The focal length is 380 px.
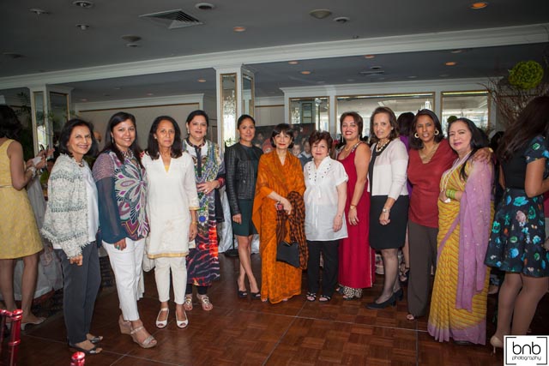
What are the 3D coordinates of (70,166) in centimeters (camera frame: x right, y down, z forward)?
(-126, -10, 236)

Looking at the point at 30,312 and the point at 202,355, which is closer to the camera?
the point at 202,355

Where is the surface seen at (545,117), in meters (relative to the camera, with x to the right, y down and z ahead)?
(1.54, -0.38, 2.17)

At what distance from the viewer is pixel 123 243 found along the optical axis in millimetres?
2480

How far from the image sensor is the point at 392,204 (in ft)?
9.67

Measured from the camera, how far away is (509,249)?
2.29 metres

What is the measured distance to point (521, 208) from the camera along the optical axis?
226 cm

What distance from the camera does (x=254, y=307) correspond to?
331 cm

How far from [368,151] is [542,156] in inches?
49.9

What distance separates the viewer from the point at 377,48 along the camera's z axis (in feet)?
20.2

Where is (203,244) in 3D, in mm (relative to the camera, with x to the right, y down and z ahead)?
(-597, 521, 3207)

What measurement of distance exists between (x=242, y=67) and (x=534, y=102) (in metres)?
5.48

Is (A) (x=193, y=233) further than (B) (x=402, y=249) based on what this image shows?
No

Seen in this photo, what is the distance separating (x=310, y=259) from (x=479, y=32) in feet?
15.2

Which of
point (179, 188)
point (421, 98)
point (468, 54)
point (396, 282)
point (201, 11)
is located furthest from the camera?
point (421, 98)

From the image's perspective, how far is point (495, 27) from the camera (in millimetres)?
5508

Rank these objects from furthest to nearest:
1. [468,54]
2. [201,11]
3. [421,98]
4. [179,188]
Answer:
[421,98], [468,54], [201,11], [179,188]

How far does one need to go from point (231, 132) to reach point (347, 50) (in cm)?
249

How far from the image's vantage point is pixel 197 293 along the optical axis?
3.43m

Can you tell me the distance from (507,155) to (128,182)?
2397 millimetres

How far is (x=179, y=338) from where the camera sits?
9.12ft

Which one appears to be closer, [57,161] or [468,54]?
[57,161]

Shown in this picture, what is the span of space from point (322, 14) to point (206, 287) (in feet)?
11.8
